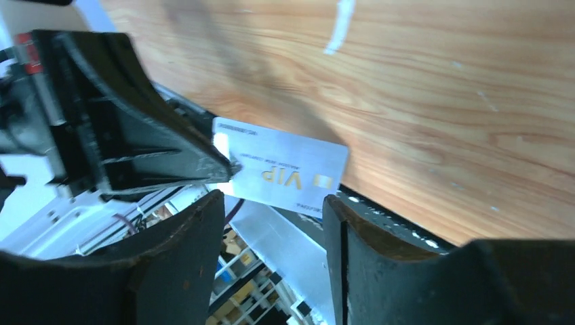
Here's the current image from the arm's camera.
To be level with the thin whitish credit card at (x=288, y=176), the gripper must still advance 31 mm.
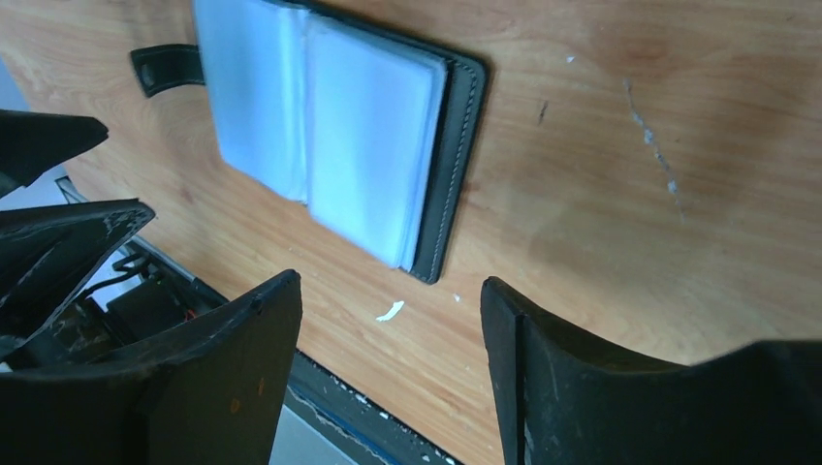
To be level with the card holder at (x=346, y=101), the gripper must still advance 61 mm.
